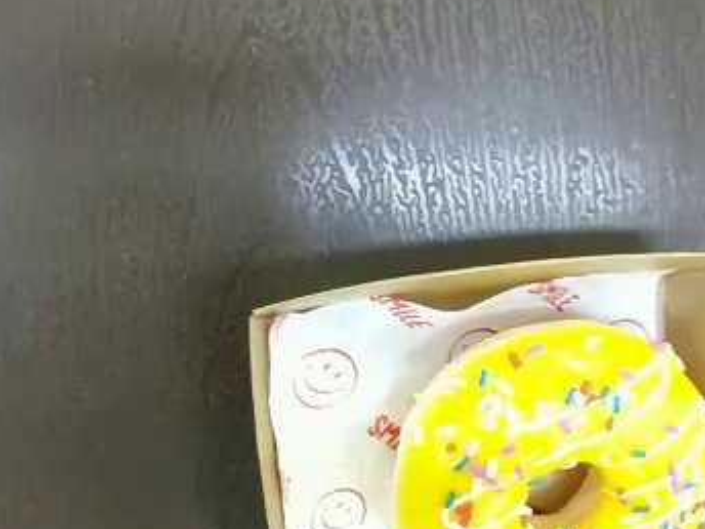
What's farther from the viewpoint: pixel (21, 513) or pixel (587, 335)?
Pixel (21, 513)
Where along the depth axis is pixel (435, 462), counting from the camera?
17.8cm
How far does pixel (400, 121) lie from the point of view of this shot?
19.9cm
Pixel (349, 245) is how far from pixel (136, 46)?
8.0cm
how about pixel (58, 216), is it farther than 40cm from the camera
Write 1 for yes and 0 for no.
0
